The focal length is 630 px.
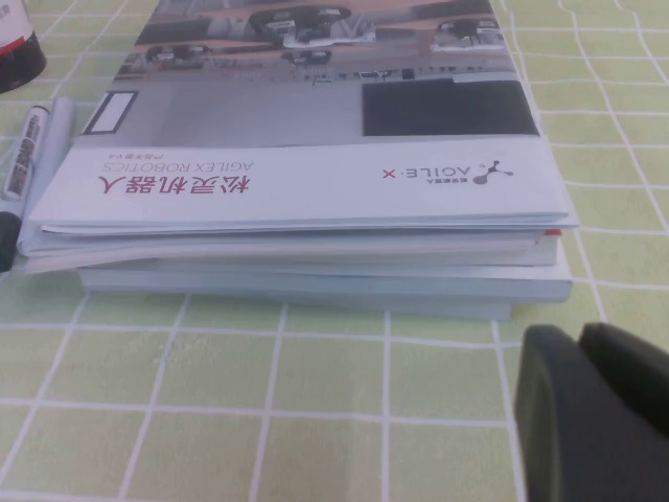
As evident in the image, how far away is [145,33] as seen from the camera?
37.1 centimetres

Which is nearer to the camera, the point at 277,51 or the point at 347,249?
the point at 347,249

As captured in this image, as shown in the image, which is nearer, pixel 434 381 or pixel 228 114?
pixel 434 381

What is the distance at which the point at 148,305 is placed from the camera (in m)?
0.29

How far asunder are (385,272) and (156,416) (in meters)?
0.11

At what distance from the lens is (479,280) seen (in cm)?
26.1

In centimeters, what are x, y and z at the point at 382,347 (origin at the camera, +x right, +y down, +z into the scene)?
(2.4, 3.9, 27.1)

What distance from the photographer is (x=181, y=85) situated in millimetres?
325

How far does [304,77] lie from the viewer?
1.066 ft

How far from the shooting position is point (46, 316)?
0.958 ft

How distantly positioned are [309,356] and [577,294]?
0.13m

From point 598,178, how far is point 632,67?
0.467 feet

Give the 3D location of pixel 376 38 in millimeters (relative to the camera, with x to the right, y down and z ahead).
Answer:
(28, -123, 354)

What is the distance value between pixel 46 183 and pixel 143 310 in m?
0.11

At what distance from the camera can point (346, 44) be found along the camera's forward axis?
35.0 cm

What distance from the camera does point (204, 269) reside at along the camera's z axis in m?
0.26

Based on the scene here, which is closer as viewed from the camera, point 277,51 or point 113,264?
point 113,264

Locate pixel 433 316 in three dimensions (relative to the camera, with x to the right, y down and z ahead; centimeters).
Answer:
(4.8, 2.6, 28.2)

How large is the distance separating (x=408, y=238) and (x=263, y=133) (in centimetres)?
8.9

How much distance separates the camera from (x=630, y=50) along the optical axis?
18.29 inches

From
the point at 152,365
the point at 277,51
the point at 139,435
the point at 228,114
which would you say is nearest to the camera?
the point at 139,435

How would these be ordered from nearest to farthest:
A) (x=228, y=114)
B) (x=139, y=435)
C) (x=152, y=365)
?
1. (x=139, y=435)
2. (x=152, y=365)
3. (x=228, y=114)

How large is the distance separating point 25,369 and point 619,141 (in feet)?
1.12
